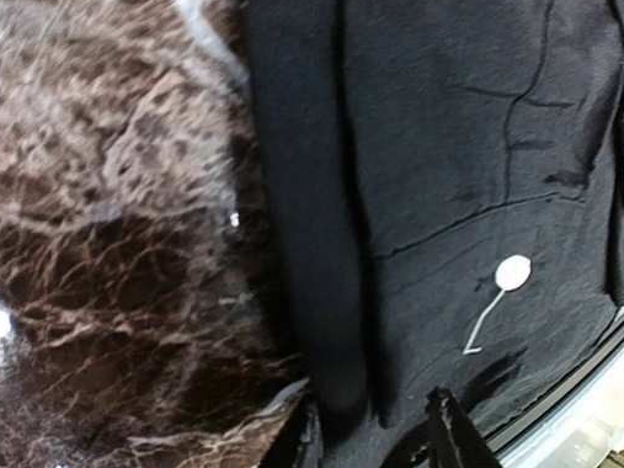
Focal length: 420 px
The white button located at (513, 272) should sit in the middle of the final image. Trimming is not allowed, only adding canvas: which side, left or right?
right
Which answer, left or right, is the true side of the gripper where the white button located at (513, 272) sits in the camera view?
right
